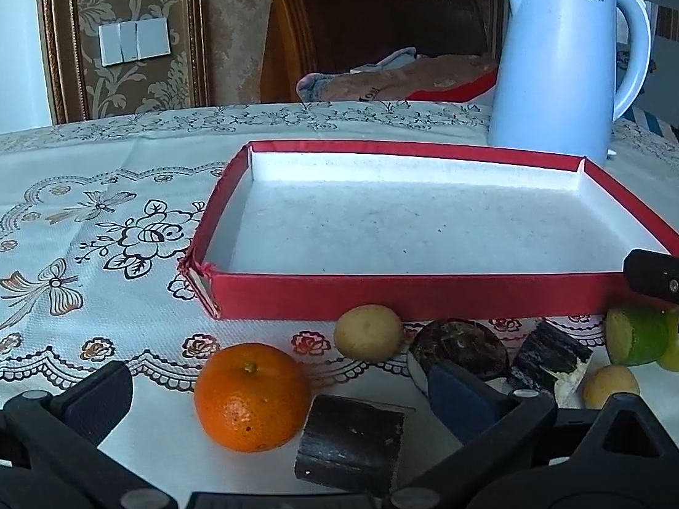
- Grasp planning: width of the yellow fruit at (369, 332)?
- 3.1 cm
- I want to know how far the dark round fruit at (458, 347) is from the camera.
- 18.0 cm.
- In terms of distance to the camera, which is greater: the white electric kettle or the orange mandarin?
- The white electric kettle is further.
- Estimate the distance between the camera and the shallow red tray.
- The depth is 21.2 cm.
